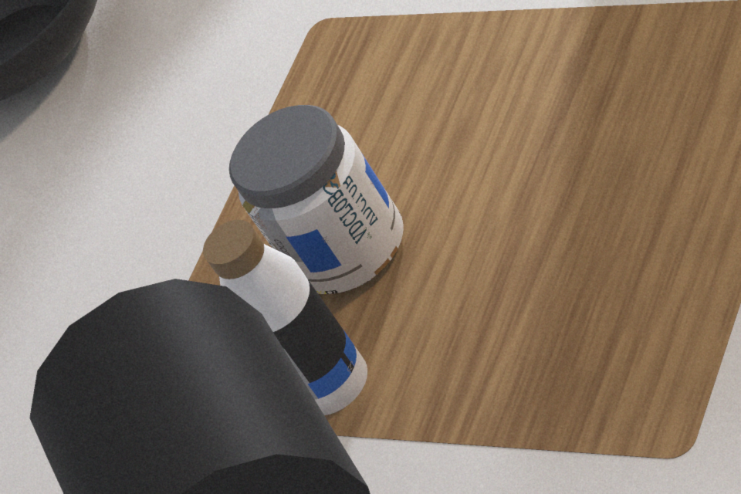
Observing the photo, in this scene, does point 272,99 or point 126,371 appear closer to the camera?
point 126,371

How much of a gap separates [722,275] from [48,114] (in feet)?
1.792

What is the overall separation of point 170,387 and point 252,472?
51 millimetres

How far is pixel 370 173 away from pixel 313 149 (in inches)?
1.79

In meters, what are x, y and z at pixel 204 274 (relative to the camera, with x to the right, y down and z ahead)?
(-0.101, 0.017, 1.430)

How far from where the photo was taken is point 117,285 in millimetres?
1459

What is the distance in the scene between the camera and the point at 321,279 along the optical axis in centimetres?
135.4

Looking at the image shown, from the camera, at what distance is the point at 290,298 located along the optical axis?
125.3cm

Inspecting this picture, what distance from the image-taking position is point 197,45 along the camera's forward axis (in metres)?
1.581

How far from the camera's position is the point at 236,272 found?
1.237 metres

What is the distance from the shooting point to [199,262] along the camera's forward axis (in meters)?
1.440

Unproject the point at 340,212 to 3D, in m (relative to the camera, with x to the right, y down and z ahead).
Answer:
(-0.017, -0.019, 1.322)

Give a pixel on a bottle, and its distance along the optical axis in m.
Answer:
[289, 312], 1.256 m

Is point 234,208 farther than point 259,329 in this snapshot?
Yes

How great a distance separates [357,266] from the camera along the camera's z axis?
4.424ft

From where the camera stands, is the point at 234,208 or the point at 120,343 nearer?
the point at 120,343

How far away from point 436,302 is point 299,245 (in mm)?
84

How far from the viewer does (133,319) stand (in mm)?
893
